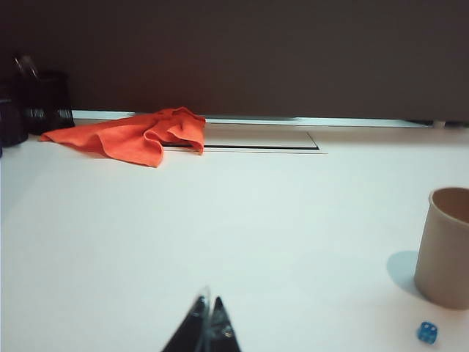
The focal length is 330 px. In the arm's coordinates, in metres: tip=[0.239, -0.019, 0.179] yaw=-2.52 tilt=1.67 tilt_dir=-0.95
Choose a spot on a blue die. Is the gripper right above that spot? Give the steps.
Blue die: pixel (427, 331)
Spot straight below the gripper: below the image
Error right in the image: about 0.157 m
Error up in the image: about 0.124 m
Image right, in the arm's axes = (cos(yaw), sin(yaw)) = (cos(-2.52), sin(-2.52)) = (-0.813, -0.582)
Image up, in the arm's axes = (-sin(yaw), cos(yaw)) = (0.582, -0.813)
Move = error right * image right + error up * image up = 0.157 * (-0.813, -0.582) + 0.124 * (0.582, -0.813) = (-0.055, -0.192) m
New position = tip + move = (0.239, -0.019) + (-0.055, -0.192) = (0.184, -0.211) m
Length of the move = sqrt((-0.055)^2 + (-0.192)^2) = 0.200 m
Lined up (within 0.02 m)? 0.200 >= 0.02, so no
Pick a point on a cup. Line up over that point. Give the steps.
Cup: pixel (442, 270)
Spot straight below the gripper: below the image
Error right in the image: about 0.182 m
Error up in the image: about 0.163 m
Image right, in the arm's axes = (cos(yaw), sin(yaw)) = (cos(-2.52), sin(-2.52)) = (-0.813, -0.582)
Image up, in the arm's axes = (-sin(yaw), cos(yaw)) = (0.582, -0.813)
Move = error right * image right + error up * image up = 0.182 * (-0.813, -0.582) + 0.163 * (0.582, -0.813) = (-0.053, -0.238) m
New position = tip + move = (0.239, -0.019) + (-0.053, -0.238) = (0.186, -0.257) m
Length of the move = sqrt((-0.053)^2 + (-0.238)^2) = 0.244 m
Lined up before moving (within 0.02 m)? 0.244 >= 0.02, so no
